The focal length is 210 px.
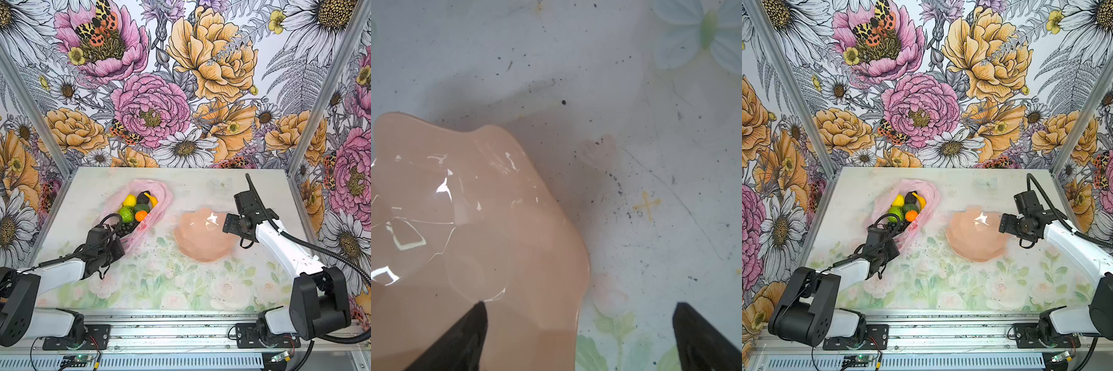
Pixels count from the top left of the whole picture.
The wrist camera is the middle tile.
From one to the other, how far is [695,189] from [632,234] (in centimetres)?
6.8

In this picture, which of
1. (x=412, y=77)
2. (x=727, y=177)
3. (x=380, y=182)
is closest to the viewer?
(x=727, y=177)

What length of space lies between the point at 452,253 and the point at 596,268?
154 millimetres

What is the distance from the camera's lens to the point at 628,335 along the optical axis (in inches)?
7.34

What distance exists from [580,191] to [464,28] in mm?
202

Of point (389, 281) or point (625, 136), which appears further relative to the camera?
point (389, 281)

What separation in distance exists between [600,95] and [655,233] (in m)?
0.134

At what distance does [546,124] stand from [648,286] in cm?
17.7

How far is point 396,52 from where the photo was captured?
0.263 meters

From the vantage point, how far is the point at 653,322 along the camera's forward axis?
0.593 ft

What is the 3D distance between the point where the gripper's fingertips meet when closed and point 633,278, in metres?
0.118

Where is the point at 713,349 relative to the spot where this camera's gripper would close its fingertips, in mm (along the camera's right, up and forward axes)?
(40, 6, -32)

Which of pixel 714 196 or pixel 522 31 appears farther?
pixel 522 31

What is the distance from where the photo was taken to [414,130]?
7.09 inches

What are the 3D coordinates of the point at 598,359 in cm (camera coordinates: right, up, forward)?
(4.2, -16.1, 19.4)

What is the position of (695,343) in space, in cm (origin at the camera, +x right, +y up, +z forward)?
(5.1, -5.4, 6.7)

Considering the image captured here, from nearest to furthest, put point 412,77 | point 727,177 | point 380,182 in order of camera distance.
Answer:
point 727,177, point 380,182, point 412,77

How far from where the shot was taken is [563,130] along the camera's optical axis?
0.209 m

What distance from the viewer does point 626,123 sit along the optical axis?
0.193 m

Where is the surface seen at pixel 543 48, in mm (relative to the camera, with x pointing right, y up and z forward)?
(-11, 127, 217)

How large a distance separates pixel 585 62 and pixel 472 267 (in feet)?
0.743

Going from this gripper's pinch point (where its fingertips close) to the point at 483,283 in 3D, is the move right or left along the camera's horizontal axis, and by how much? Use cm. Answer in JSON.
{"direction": "left", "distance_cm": 8.5}

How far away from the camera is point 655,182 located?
0.184m

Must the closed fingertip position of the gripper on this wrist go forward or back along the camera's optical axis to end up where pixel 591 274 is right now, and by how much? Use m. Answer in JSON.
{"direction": "forward", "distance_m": 0.106}

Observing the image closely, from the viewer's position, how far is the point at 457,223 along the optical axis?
0.754 feet

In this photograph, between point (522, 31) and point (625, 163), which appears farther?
point (522, 31)

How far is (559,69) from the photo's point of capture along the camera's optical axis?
0.695ft
